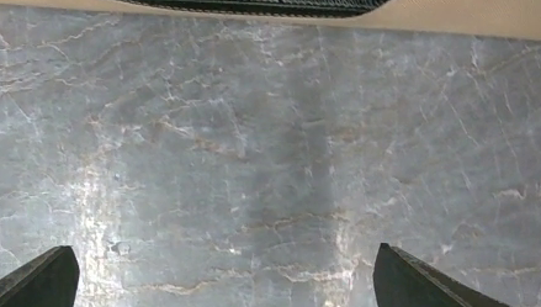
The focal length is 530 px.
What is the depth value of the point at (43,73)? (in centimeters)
~28.2 cm

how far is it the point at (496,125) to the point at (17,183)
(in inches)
~10.1 in

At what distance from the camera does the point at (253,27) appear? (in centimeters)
~28.4 cm

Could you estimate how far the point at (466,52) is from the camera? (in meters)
~0.285 m

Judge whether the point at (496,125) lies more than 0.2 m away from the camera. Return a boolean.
True

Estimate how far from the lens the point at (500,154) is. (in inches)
~11.1 in

